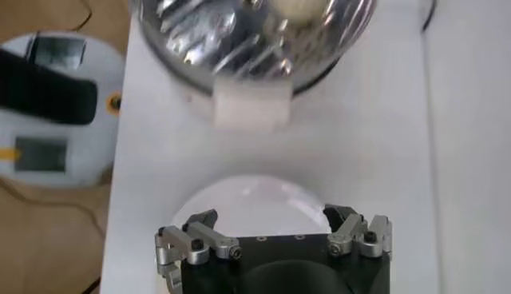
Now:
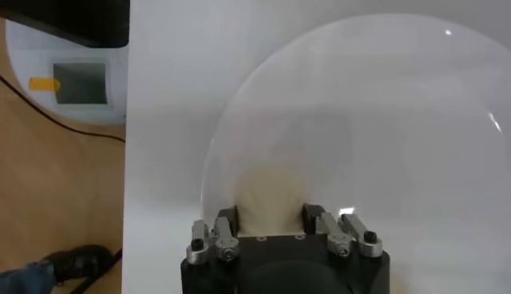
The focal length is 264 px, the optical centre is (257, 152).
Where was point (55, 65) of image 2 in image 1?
[18, 137]
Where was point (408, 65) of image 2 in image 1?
[263, 195]
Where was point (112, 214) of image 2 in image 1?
[56, 270]
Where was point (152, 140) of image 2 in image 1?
[122, 236]
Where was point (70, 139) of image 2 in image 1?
[17, 197]
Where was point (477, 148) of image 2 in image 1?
hidden
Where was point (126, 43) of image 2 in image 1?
[88, 122]
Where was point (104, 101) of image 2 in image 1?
[63, 169]
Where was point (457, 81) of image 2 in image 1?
[288, 203]
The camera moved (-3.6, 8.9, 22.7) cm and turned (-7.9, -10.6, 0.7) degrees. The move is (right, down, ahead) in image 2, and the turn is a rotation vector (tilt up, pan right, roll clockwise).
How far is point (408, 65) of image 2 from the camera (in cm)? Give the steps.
Match in image 1: (263, 195)
Lens distortion: small
Without the rotation = (263, 195) rotated by (7.9, 10.6, -0.7) degrees = (313, 158)
Disparity in x = 313 - 408 = -95 px
Pixels from centre = 313 - 257 = 56 px
Depth = (focal length * move right - pixels from centre * move ahead) / disparity = (264 * (-3.6) - 56 * 22.7) / (-95) = (-950.4 - 1271.2) / (-95) = -2221.6 / (-95) = 23.4 cm
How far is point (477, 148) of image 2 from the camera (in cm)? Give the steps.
Match in image 1: hidden, so can't triangulate
Depth: about 23.2 cm
